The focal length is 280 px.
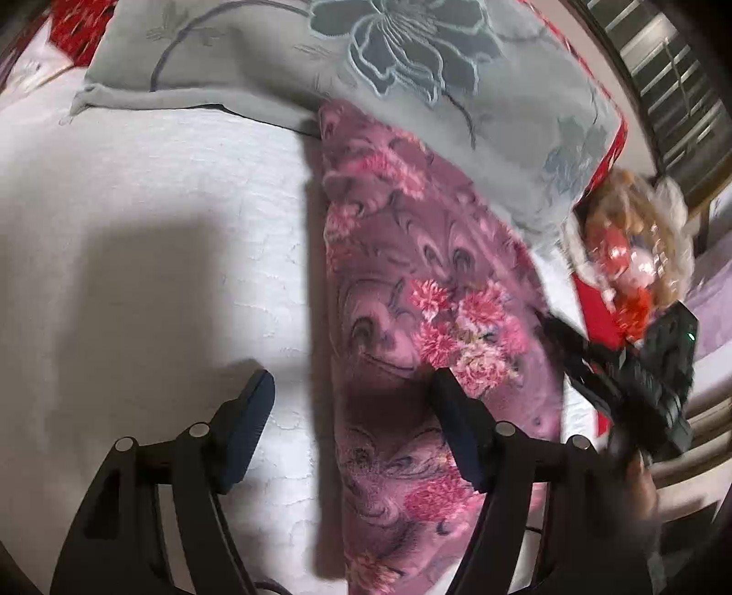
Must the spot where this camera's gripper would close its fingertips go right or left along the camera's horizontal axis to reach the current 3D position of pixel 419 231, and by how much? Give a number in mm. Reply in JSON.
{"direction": "right", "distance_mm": 36}

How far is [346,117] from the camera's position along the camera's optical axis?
0.172m

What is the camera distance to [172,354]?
0.353 feet

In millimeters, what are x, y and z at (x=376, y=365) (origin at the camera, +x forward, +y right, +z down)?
(111, 10, 27)

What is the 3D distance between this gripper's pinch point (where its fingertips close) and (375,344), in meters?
0.026

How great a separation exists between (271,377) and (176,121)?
213 mm

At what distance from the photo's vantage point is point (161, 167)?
5.60 inches

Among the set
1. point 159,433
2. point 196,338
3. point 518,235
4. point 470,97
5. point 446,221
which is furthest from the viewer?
point 518,235

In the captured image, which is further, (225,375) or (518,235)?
(518,235)

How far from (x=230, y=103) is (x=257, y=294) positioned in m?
0.180

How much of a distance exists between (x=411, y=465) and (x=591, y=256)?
2.585 feet

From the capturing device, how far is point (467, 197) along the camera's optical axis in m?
0.199

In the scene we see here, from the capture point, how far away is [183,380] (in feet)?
0.345

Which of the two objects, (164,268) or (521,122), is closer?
(164,268)

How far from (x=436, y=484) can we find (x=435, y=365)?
0.181 feet

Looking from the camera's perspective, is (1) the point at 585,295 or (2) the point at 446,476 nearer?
(2) the point at 446,476

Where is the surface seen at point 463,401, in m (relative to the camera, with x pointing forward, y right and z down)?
(0.090, 0.040, 0.037)

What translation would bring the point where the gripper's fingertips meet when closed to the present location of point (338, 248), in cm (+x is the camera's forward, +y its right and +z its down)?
(0.7, -0.6, -5.9)

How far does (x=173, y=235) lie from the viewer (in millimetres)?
130

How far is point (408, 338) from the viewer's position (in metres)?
0.116

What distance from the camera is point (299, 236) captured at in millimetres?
167

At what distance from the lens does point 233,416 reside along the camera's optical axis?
79mm

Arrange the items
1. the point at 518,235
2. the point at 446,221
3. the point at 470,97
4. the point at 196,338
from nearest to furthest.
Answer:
1. the point at 196,338
2. the point at 446,221
3. the point at 470,97
4. the point at 518,235

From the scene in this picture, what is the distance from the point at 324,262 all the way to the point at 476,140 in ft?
0.647

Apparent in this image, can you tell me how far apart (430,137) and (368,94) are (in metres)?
0.069

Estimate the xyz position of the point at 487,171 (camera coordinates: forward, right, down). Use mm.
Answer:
(246, 141, -131)

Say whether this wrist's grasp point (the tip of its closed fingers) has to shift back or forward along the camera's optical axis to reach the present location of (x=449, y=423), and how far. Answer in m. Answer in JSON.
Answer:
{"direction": "back", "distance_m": 0.039}
